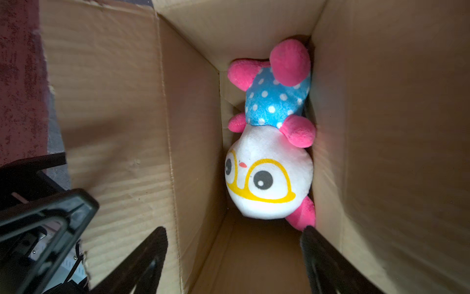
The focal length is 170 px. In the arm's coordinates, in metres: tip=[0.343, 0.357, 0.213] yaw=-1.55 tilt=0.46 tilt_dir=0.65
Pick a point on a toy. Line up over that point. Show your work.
Toy: pixel (267, 183)
Spot straight below the gripper: (254, 181)
Gap right in the picture ≈ 0.014 m
Gap up in the picture ≈ 0.000 m
Picture right, in the arm's axes = (cos(yaw), sin(yaw)) = (cos(-1.55), sin(-1.55)) = (0.021, -1.000)
Picture up, in the arm's axes = (-sin(yaw), cos(yaw)) = (1.000, 0.021)
Move = gap right · picture right + gap up · picture up = 0.014 · (0.021, -1.000) + 0.000 · (1.000, 0.021) = (0.000, -0.014) m
Goal = tip + move = (0.343, 0.357) + (0.000, -0.014) = (0.343, 0.343) m
Distance to move = √(0.000² + (-0.014)²) = 0.014 m
Lined up to begin with (within 0.02 m)? 0.014 < 0.02, so yes
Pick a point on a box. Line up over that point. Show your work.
Box: pixel (127, 127)
Spot straight below the gripper: (254, 181)
Gap right in the picture ≈ -0.080 m
Gap up in the picture ≈ 0.059 m
Picture right, in the arm's axes = (cos(yaw), sin(yaw)) = (cos(-1.55), sin(-1.55)) = (0.021, -1.000)
Picture up, in the arm's axes = (-sin(yaw), cos(yaw)) = (1.000, 0.021)
Move = gap right · picture right + gap up · picture up = -0.080 · (0.021, -1.000) + 0.059 · (1.000, 0.021) = (0.057, 0.081) m
Goal = tip + move = (0.343, 0.357) + (0.057, 0.081) = (0.400, 0.438) m
Distance to move = √(0.057² + 0.081²) = 0.099 m
Lined up to begin with (within 0.02 m)? 0.099 ≥ 0.02, so no
